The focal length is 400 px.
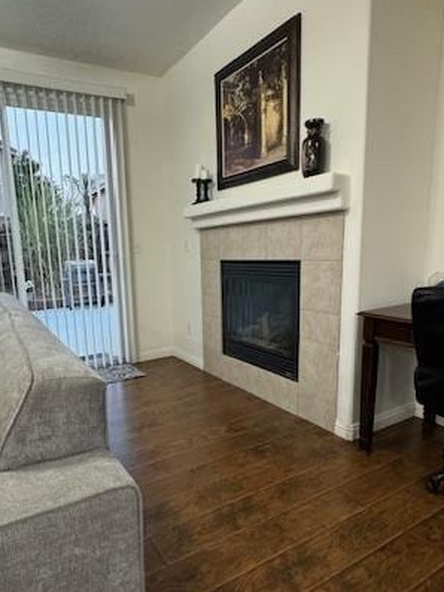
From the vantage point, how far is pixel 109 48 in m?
3.02

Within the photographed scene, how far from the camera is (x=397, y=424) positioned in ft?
7.98

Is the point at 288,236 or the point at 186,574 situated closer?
the point at 186,574

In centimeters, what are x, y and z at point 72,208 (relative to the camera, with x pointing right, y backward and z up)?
(-125, -319, 72)

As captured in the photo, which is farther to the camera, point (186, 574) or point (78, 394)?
point (186, 574)

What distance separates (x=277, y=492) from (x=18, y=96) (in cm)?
320

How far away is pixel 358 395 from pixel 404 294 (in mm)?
622

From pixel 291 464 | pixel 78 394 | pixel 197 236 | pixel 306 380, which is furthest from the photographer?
pixel 197 236

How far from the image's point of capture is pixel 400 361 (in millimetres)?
2403

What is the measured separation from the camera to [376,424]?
234cm

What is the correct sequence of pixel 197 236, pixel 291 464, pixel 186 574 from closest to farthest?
pixel 186 574 < pixel 291 464 < pixel 197 236

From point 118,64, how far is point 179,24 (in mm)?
729

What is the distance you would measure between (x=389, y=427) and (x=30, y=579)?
224cm

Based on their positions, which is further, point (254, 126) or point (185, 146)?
point (185, 146)

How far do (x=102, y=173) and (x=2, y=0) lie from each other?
1271mm

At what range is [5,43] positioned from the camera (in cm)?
281

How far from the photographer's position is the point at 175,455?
2.02 m

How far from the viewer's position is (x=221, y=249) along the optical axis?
10.0ft

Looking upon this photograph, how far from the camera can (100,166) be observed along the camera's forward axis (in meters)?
3.33

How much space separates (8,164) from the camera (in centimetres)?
289

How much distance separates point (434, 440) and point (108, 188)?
2.95 meters

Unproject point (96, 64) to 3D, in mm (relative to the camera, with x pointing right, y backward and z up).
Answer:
(-1047, -3248, 1873)

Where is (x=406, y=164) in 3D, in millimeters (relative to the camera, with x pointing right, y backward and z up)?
(931, -2235, 668)
